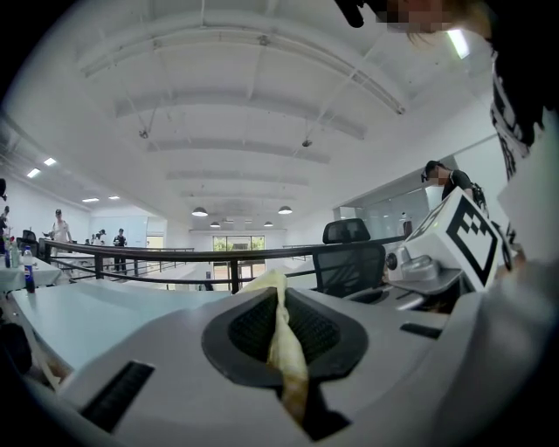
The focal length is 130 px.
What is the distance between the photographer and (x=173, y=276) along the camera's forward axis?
4049 mm

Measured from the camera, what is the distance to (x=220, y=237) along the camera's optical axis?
6046 millimetres

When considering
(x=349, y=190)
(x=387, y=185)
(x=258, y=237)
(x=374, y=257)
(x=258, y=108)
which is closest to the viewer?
(x=374, y=257)

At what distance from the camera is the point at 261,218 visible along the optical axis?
22.386ft

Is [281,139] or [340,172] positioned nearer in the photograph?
[281,139]

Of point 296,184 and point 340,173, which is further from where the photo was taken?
point 296,184

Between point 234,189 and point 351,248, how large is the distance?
4.869m

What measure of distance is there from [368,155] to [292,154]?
2.068 metres

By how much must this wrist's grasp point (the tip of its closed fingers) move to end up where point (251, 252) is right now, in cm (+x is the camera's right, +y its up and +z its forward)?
(-22.0, -17.9, 89.5)

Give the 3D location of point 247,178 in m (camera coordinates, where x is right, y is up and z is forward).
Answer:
(-1.119, 1.605, 4.473)

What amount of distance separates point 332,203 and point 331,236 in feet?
11.791

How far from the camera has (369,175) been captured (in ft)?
8.992

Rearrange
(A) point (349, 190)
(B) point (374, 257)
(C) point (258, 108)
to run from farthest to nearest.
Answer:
(A) point (349, 190) > (C) point (258, 108) > (B) point (374, 257)

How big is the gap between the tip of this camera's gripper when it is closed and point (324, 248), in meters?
0.941

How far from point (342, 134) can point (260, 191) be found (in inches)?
142.45

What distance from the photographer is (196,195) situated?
458.4cm

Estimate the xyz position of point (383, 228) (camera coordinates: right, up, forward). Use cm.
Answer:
(357.2, -17.2, 380.7)

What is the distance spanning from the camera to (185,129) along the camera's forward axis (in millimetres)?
2265

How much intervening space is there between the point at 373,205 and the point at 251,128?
4.587 meters

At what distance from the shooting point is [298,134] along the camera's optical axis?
2893 millimetres

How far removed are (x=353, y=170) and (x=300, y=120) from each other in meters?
1.902

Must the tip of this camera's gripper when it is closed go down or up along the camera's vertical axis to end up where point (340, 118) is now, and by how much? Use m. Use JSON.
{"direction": "up", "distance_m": 2.353}

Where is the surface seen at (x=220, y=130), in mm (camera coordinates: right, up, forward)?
(-1380, 2201, 2567)

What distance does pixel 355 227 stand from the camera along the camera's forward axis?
34.60 inches

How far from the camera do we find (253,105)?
193.2cm

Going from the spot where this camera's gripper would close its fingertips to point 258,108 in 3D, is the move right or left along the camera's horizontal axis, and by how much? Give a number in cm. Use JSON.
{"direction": "left", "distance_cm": 39.9}

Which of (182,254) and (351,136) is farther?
(351,136)
